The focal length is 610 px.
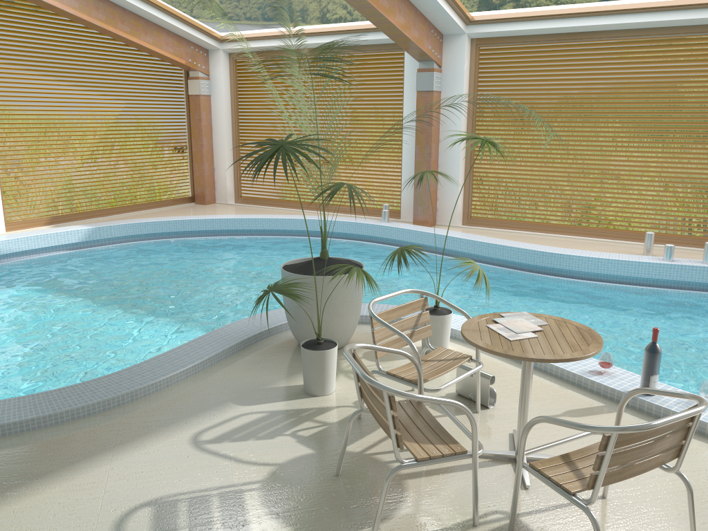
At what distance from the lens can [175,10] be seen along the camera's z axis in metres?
10.7

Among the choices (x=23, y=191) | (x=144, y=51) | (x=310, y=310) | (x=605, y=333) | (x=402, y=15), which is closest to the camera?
(x=310, y=310)

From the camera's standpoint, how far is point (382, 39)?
33.8 feet

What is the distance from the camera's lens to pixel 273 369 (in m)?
4.46

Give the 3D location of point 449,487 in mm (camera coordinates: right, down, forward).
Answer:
(473, 1107, 3052)

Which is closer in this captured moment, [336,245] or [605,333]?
[605,333]

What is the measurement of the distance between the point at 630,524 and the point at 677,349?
10.9 feet

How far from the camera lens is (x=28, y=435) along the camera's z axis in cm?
352

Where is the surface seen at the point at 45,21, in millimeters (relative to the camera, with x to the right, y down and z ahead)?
(-5033, -3982, 10019)

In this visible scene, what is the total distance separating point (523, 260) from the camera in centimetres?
831

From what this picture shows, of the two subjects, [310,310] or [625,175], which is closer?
[310,310]

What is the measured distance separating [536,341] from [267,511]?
152 centimetres

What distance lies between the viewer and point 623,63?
896 cm

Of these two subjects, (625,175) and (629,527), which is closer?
(629,527)

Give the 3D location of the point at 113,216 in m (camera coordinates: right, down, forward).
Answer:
(-4.35, -0.88, 11.07)

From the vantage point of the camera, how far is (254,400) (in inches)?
156

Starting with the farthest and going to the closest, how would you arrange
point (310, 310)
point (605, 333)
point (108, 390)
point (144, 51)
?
point (144, 51) → point (605, 333) → point (310, 310) → point (108, 390)

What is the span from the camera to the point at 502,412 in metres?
3.83

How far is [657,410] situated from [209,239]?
8.06 m

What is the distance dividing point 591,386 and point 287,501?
2.28 metres

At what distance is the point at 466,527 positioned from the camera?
2.76 meters

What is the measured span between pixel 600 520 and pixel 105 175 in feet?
53.8

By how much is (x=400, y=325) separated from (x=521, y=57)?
7.30 metres
